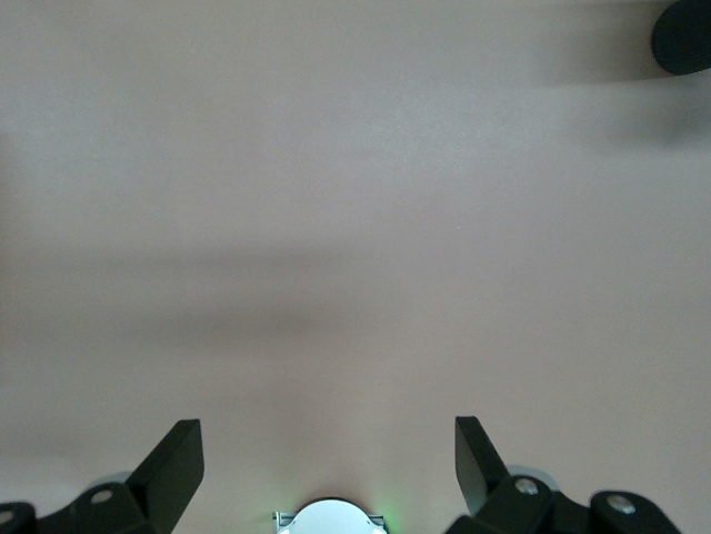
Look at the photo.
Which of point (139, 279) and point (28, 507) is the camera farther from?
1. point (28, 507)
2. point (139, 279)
2
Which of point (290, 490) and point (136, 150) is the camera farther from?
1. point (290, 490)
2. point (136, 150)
1
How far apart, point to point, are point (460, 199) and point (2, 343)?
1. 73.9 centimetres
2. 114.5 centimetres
1
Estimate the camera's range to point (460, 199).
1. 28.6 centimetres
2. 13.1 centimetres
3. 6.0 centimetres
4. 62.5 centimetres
4
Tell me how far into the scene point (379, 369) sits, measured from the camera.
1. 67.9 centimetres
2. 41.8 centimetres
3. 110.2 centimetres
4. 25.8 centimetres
1
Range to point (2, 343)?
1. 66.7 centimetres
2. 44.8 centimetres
1
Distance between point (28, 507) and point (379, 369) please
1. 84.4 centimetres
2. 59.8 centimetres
2
